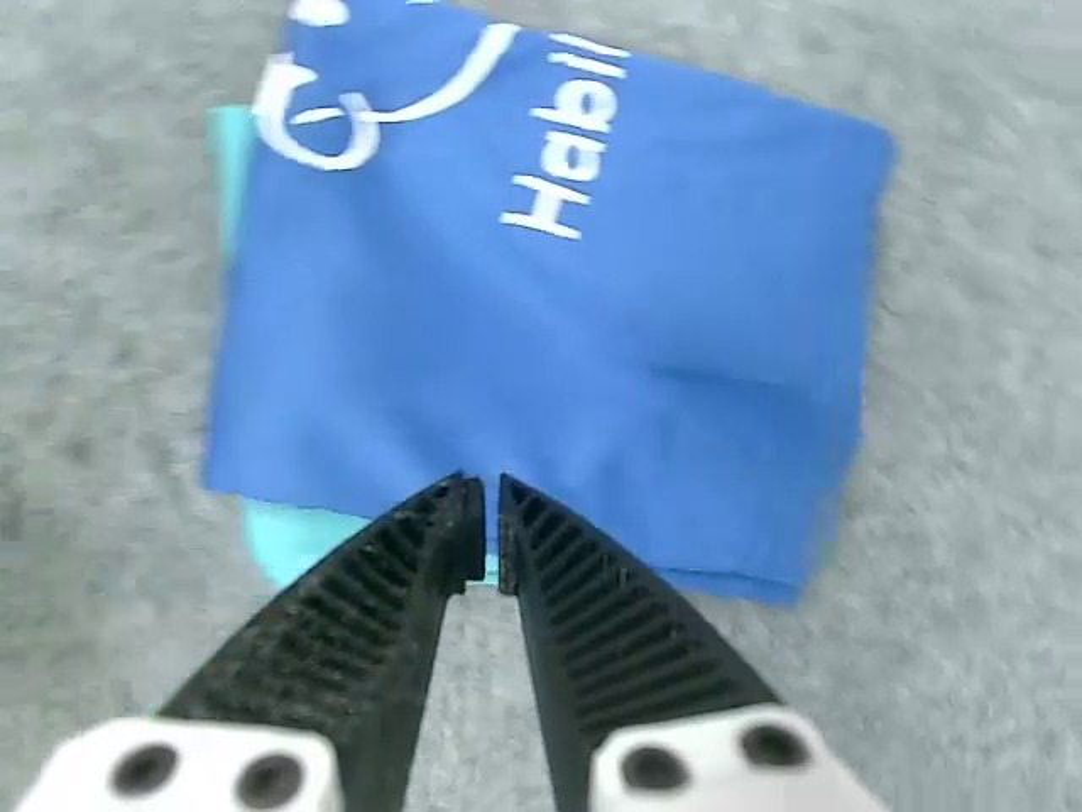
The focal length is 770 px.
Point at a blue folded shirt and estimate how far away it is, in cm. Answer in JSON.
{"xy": [560, 340], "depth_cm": 22.8}
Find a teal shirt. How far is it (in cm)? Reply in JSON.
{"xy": [288, 538], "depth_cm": 21.5}
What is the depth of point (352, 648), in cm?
9.3
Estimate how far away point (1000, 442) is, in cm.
26.7
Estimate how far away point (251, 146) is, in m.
0.222
